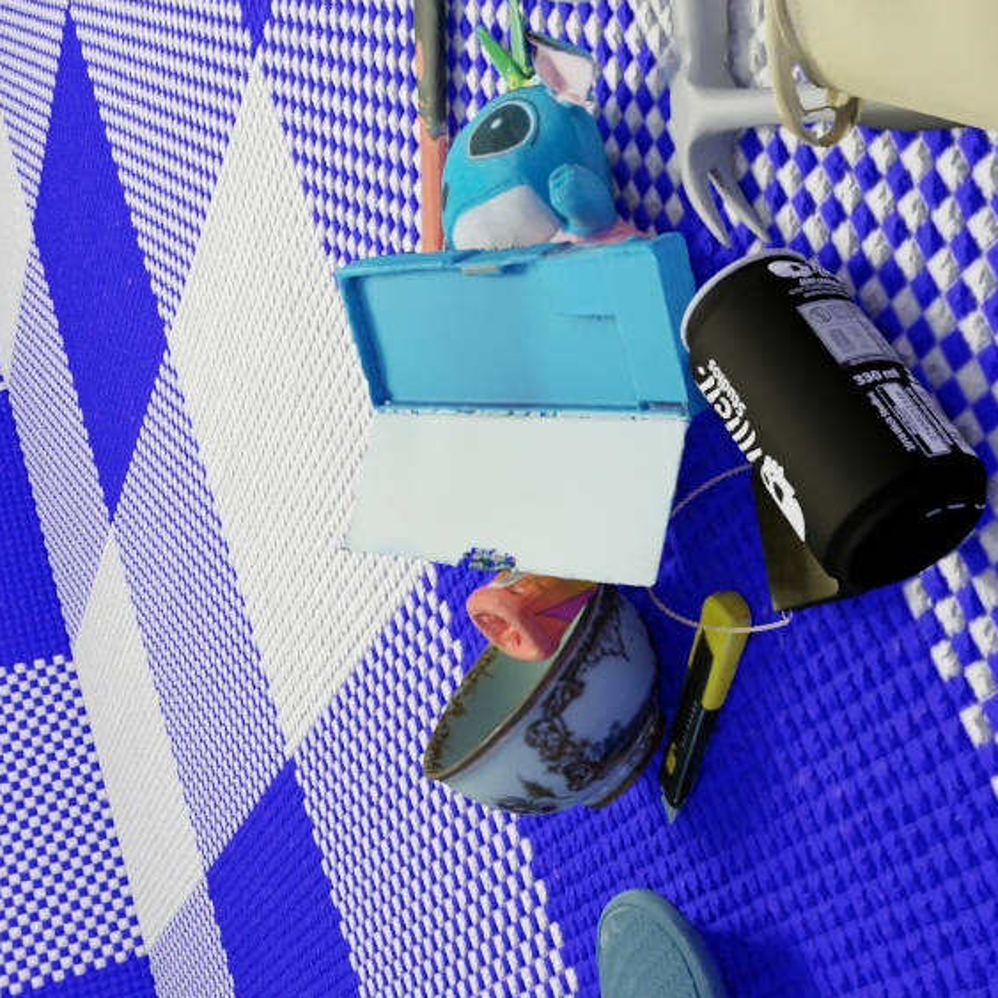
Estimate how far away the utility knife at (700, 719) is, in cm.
92.0
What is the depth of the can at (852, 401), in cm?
72.2
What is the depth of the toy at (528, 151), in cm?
89.8
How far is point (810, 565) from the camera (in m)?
0.827
